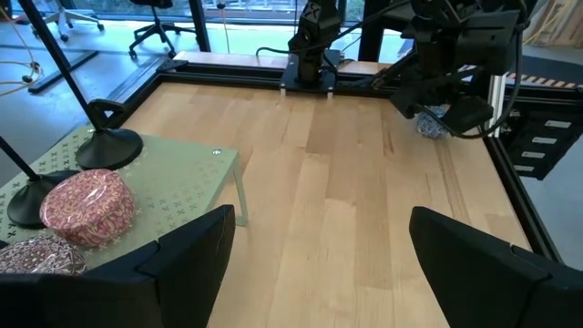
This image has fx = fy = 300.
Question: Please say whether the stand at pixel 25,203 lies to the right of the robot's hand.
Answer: No.

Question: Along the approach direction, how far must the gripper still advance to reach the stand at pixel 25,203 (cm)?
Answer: I'd say 14.3 cm.

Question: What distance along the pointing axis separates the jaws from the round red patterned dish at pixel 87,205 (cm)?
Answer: Roughly 11.0 cm.

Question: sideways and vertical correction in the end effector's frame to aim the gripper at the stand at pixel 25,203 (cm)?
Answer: The alignment correction needed for the stand at pixel 25,203 in gripper coordinates is 25.8 cm left and 6.8 cm down.

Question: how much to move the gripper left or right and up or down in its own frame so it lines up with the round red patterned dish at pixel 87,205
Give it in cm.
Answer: To center the round red patterned dish at pixel 87,205 on the tool axis, the gripper moves 17.4 cm left and 5.3 cm down.

